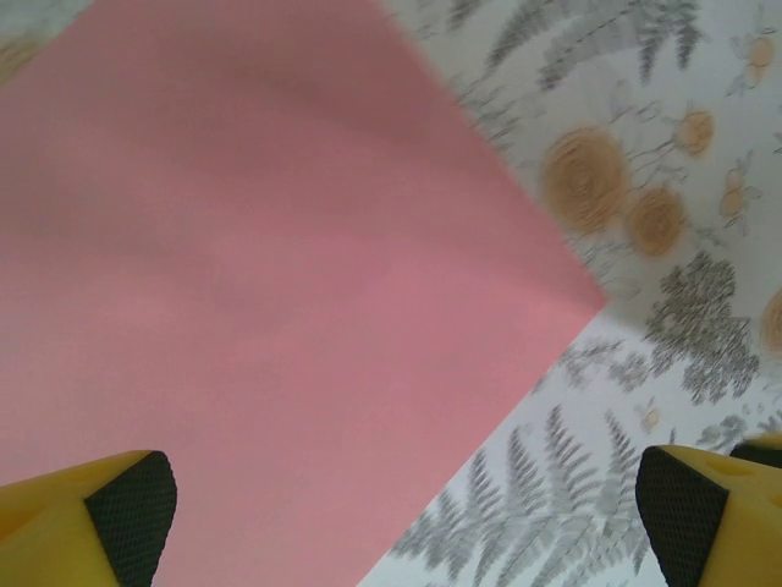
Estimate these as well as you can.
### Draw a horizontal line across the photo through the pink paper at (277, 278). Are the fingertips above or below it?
below

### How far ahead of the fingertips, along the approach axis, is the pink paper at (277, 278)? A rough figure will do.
around 7 centimetres

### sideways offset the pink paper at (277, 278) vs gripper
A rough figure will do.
4 centimetres left

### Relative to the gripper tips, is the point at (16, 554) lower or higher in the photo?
lower

